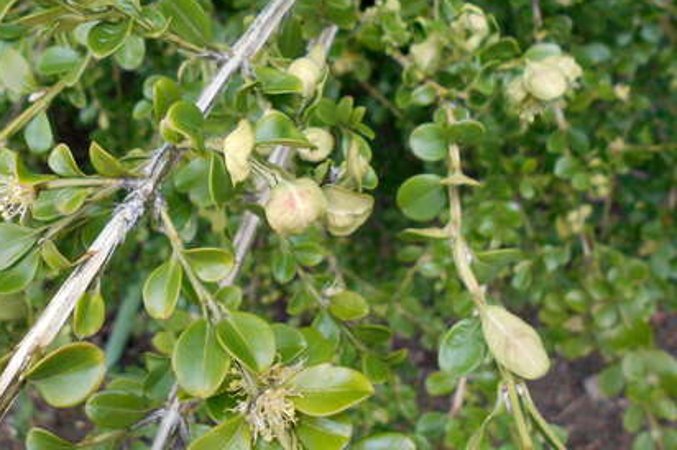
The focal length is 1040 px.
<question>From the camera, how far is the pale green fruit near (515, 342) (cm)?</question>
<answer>Somewhere near 18.4 cm.</answer>
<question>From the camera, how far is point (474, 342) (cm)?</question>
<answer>Somewhere near 19.5 cm.</answer>
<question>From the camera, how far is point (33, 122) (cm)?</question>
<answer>Somewhere near 21.6 cm.</answer>
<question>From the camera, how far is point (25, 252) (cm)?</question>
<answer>Somewhere near 17.8 cm.</answer>
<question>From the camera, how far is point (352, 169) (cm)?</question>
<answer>Somewhere near 19.3 cm.</answer>
